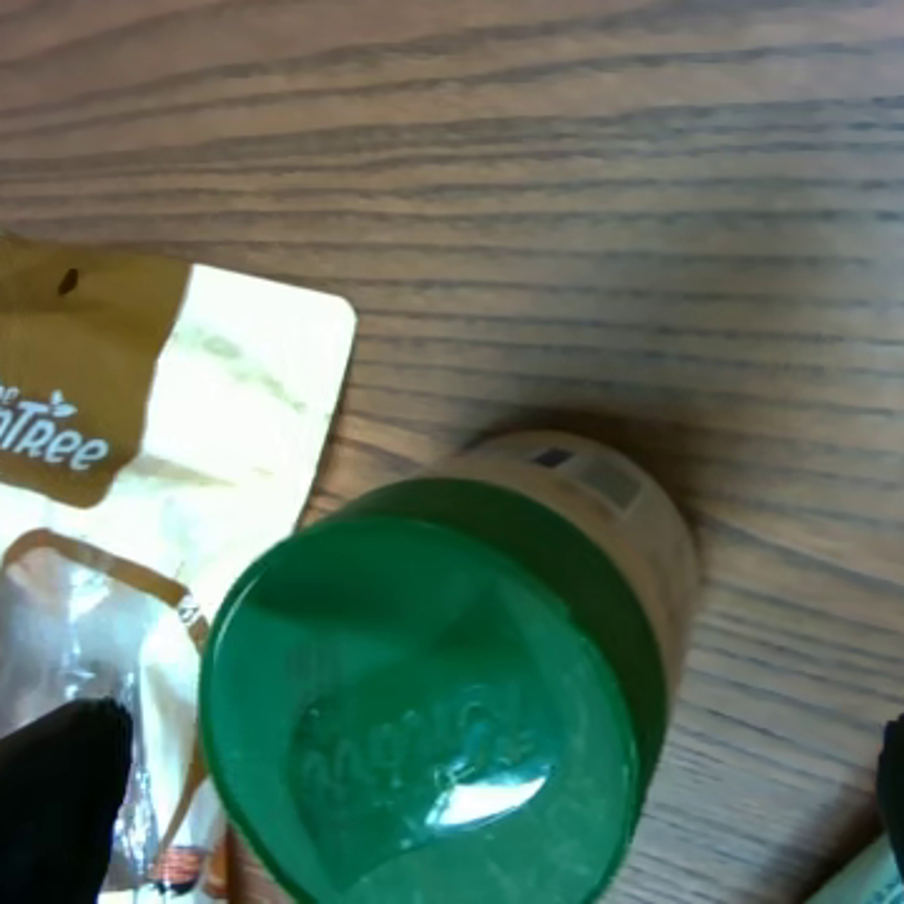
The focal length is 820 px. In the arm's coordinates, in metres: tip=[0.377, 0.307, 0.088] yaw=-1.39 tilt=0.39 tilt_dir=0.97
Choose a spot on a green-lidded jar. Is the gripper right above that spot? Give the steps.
Green-lidded jar: at (428, 691)
Going straight down, the gripper lands at: (519, 724)
Offset right in the image ≈ -0.012 m
Offset up in the image ≈ 0.002 m
Image right, in the arm's axes = (cos(yaw), sin(yaw)) = (cos(-1.39), sin(-1.39)) = (0.180, -0.984)
Image up, in the arm's axes = (-sin(yaw), cos(yaw)) = (0.984, 0.180)
Move = offset right * image right + offset up * image up = -0.012 * (0.180, -0.984) + 0.002 * (0.984, 0.180) = (0.000, 0.012) m
Goal = tip + move = (0.377, 0.307) + (0.000, 0.012) = (0.377, 0.319) m
Length of the move = sqrt(0.000^2 + 0.012^2) = 0.012 m
Lined up (within 0.02 m)? 0.012 < 0.02, so yes
